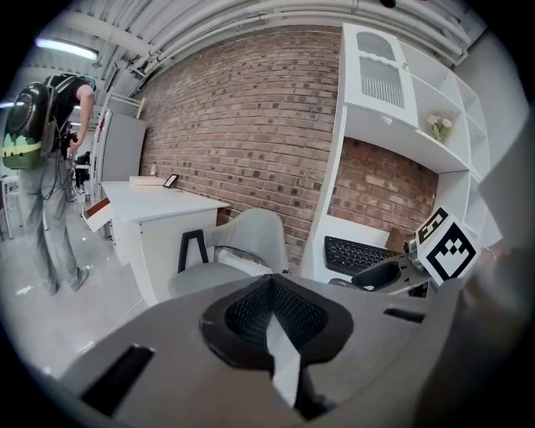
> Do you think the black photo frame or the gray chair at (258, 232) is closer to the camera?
The gray chair is closest.
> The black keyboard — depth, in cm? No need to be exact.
About 29 centimetres from the camera.
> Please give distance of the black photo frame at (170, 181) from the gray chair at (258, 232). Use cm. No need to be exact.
They're about 96 centimetres apart.
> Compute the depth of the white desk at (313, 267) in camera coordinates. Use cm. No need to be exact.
About 28 centimetres from the camera.
